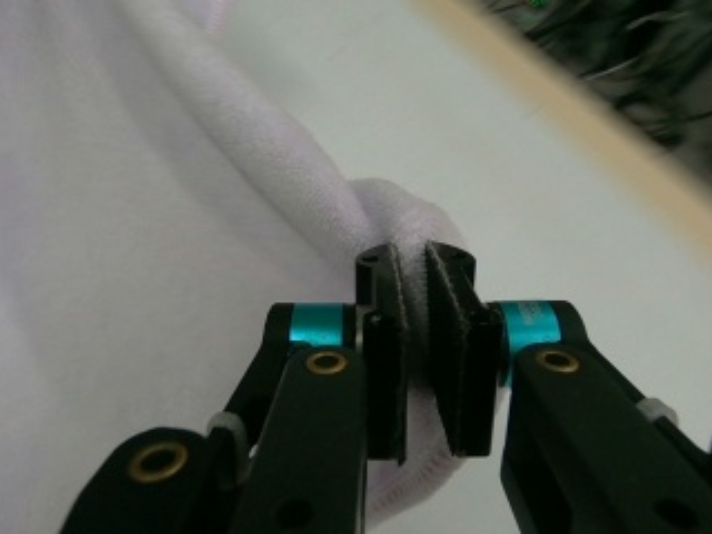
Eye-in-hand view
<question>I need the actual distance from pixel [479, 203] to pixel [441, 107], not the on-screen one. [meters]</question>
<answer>0.085 m</answer>
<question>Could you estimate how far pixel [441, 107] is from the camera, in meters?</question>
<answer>0.332 m</answer>
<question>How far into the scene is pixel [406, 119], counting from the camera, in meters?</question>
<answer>0.323 m</answer>
